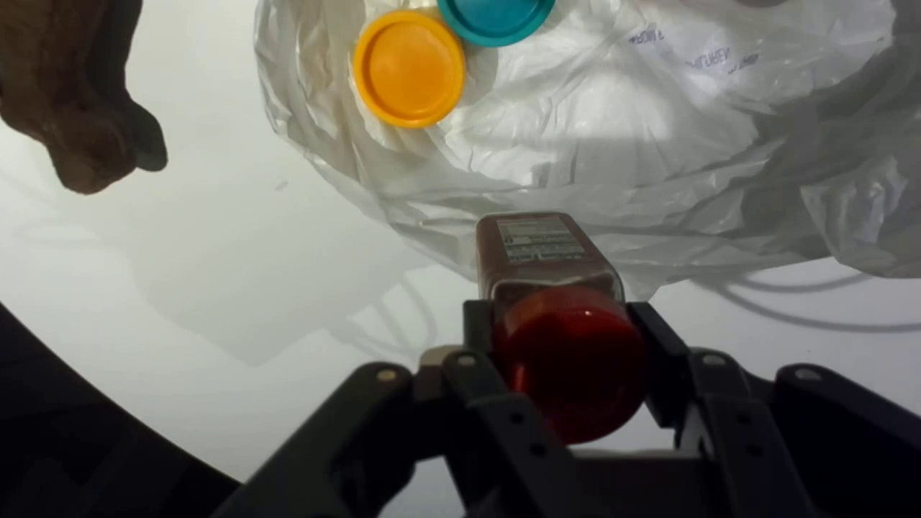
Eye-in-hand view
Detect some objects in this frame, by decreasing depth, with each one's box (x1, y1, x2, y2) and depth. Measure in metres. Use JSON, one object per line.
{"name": "white plastic bag", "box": [255, 0, 921, 298], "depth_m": 0.287}
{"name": "brown wooden figurine", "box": [0, 0, 166, 194], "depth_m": 0.269}
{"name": "yellow plastic lid", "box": [353, 10, 465, 128], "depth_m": 0.241}

